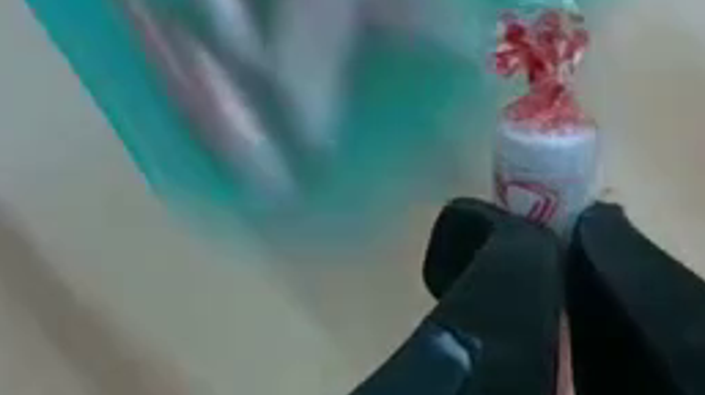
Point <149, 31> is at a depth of 28.2cm.
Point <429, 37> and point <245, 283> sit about 8.7cm from each other.
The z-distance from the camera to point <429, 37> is 26.0cm.
